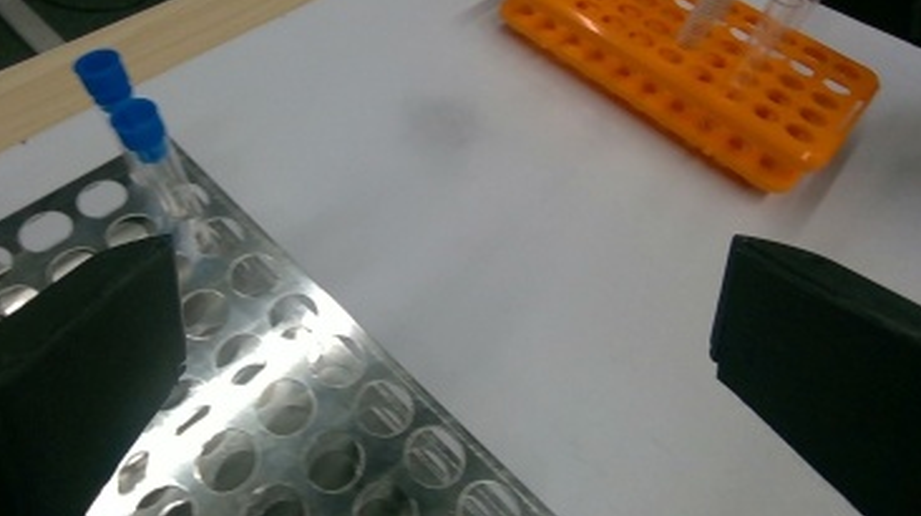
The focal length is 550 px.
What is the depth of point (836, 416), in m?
0.068
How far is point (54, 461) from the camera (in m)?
0.061
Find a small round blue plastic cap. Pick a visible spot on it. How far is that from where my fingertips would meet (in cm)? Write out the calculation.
Where the fingertips would meet: pixel (444, 253), depth: about 11.4 cm
Small round blue plastic cap: pixel (99, 66), depth: about 19.1 cm
Ahead = object depth - fingertip depth = 19.1 - 11.4 = 7.7 cm
Right of the fingertips: about -11.5 cm
Down from the fingertips: about -6.0 cm
Straight-line distance = sqrt(ahead^2 + right^2 + down^2) = sqrt(7.7^2 + (-11.5)^2 + (-6.0)^2) = 15.1 cm
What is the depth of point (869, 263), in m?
0.336
